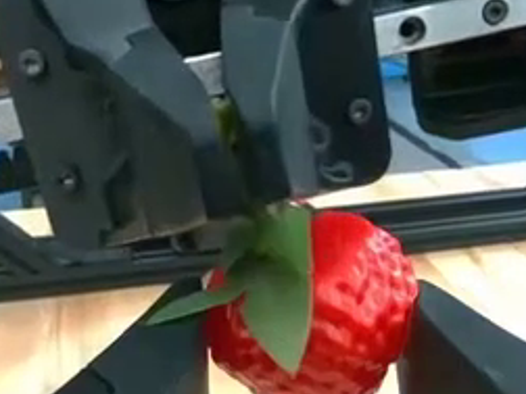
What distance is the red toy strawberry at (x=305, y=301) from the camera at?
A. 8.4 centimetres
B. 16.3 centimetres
A.

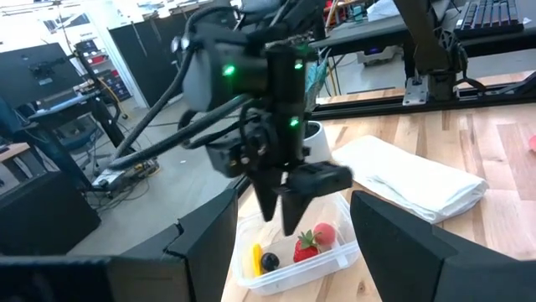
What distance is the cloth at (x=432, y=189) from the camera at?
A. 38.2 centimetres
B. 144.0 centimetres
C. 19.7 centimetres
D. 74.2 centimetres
A.

